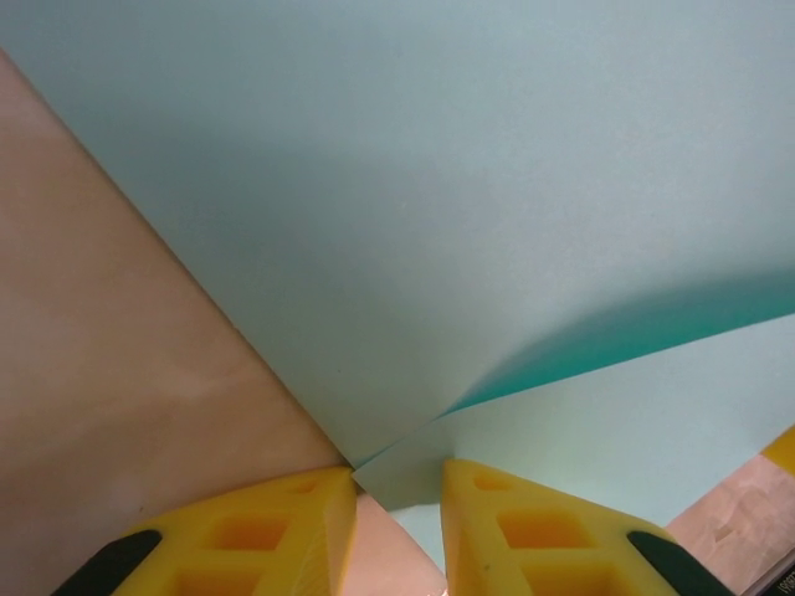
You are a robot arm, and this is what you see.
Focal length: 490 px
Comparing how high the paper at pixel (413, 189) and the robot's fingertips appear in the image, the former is higher.
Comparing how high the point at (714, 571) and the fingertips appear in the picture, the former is lower.
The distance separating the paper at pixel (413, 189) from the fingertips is 5.5 cm.
